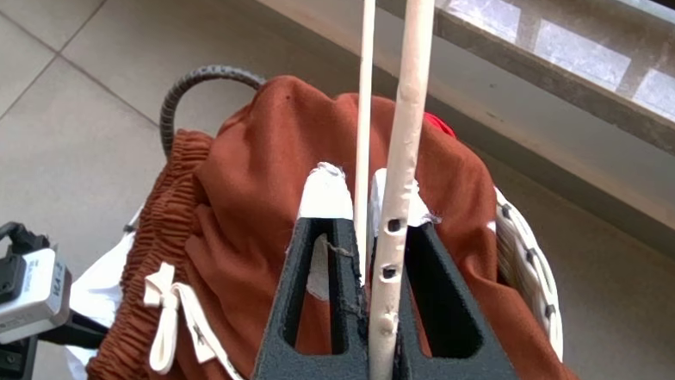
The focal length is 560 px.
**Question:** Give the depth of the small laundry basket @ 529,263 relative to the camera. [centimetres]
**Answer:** about 37.8 cm

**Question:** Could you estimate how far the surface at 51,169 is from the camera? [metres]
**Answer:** about 0.927 m

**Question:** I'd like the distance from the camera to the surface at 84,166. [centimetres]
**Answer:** about 91.4 cm

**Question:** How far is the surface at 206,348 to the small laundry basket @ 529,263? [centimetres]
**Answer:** about 22.1 cm

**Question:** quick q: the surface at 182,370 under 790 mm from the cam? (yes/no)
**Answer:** yes

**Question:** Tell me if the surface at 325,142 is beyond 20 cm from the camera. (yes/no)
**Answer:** yes

